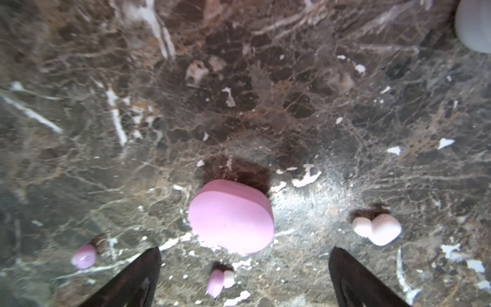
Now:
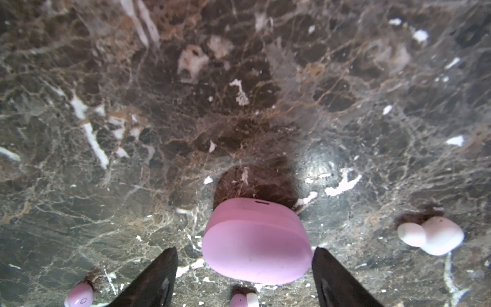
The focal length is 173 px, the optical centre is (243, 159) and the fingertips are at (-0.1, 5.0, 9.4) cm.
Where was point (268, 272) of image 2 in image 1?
[238, 237]
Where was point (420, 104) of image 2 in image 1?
[364, 118]
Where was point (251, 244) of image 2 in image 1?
[227, 212]
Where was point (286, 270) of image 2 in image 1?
[256, 238]
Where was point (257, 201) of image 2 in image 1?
[237, 183]
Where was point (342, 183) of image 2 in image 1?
[305, 177]
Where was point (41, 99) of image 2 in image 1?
[86, 88]
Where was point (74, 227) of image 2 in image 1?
[90, 192]
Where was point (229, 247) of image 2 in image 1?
[209, 212]
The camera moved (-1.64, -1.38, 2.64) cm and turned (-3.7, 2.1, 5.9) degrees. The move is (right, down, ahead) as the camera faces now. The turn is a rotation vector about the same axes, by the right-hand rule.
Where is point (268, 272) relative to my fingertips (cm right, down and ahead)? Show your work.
Same point in image 1: (238, 237)
Lens distortion: small
With the camera's turn undone = (238, 237) rotated by (3.7, -2.1, -5.9) degrees = (239, 224)
Parallax in y = 224 − 272 = -48 px
Pixels from centre = 224 − 159 = 65 px
Depth = (focal length × move down − pixels from centre × move ahead) / parallax = (173 × (-1.38) − 65 × 2.64) / (-48) = (-238.74 − 171.6) / (-48) = -410.34 / (-48) = 8.5 cm
Right of the camera ≈ 1.3 cm
Down from the camera ≈ 5.2 cm
From the fingertips = (right, down, depth) − fingertips = (1.3, 5.2, 8.5) − (-0.1, 5.0, 9.4) = (1.4, 0.2, -0.9) cm
Between the fingers? yes
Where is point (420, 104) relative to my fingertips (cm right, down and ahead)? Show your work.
Same point in image 1: (364, 118)
Lens distortion: small
With the camera's turn undone = (364, 118) rotated by (3.7, -2.1, -5.9) degrees = (352, 95)
Parallax in x = 352 − 420 = -68 px
Pixels from centre = 352 − 243 = 109 px
Depth = (focal length × move right − pixels from centre × move ahead) / parallax = (173 × (-1.64) − 109 × 2.64) / (-68) = (-283.72 − 287.76) / (-68) = -571.48 / (-68) = 8.4 cm
Right of the camera = (x − centre x) × depth / focal length = (420 − 243) × 8.4 / 173 = 8.6 cm
Down from the camera = (y − centre y) × depth / focal length = (104 − 159) × 8.4 / 173 = -2.7 cm
From the fingertips = (right, down, depth) − fingertips = (8.6, -2.7, 8.4) − (-0.1, 5.0, 9.4) = (8.7, -7.7, -1.0) cm
Between the fingers? no
